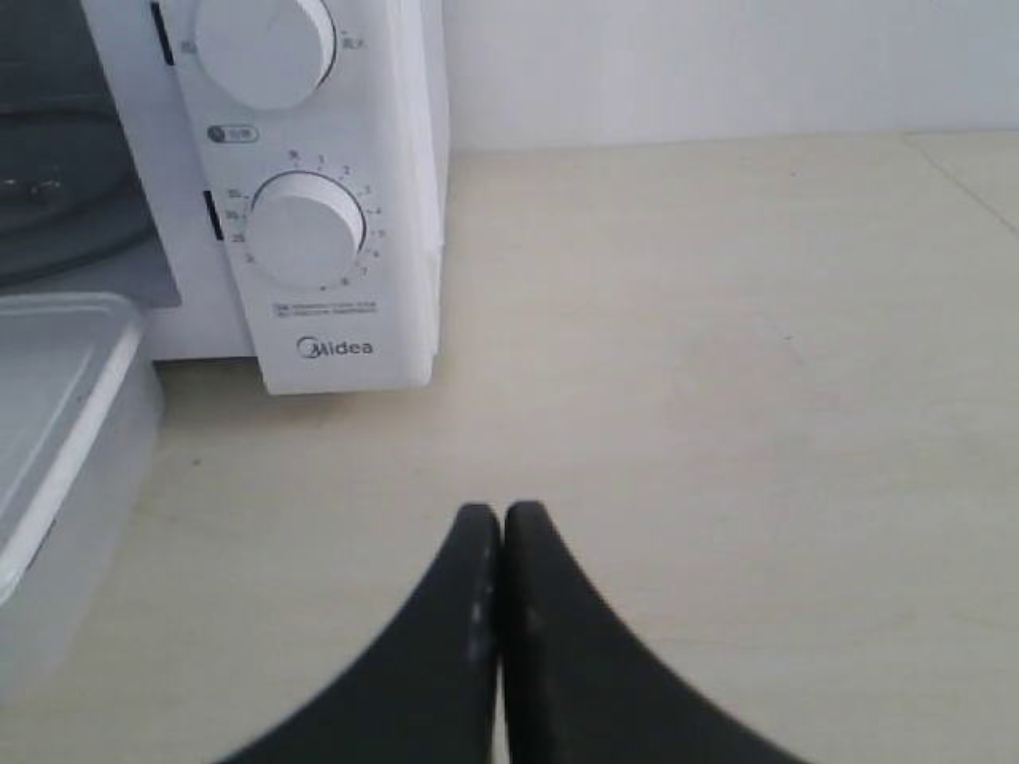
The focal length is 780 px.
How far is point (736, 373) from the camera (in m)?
0.414
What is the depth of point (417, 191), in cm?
34.1
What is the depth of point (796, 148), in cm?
64.5
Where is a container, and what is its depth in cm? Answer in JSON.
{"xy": [56, 446], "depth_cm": 29.4}
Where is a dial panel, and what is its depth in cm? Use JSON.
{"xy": [311, 223], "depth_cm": 31.4}
